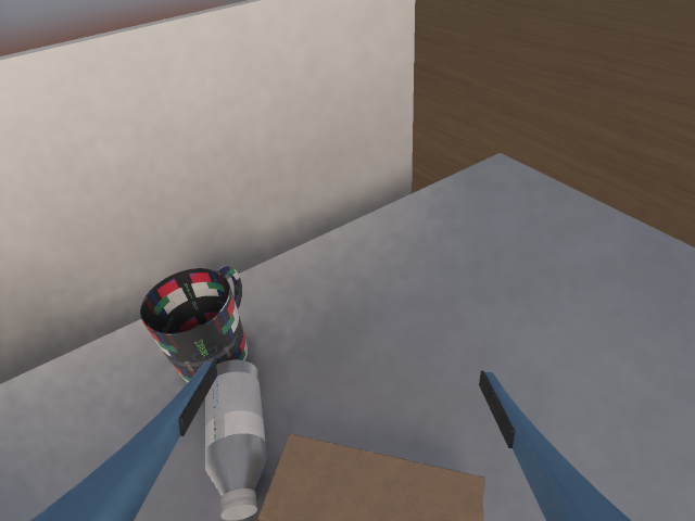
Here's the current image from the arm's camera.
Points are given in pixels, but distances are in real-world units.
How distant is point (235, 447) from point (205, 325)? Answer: about 11.9 cm
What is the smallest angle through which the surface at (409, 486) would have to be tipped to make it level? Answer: about 0°
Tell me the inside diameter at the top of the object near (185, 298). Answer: about 9.1 cm
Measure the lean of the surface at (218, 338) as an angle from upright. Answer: about 2°
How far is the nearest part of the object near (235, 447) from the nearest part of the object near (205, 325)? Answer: about 1.1 cm
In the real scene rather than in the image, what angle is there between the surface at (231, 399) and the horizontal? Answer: about 10°
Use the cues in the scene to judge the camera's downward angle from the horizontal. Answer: about 42°
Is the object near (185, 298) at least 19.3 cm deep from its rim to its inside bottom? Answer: nope
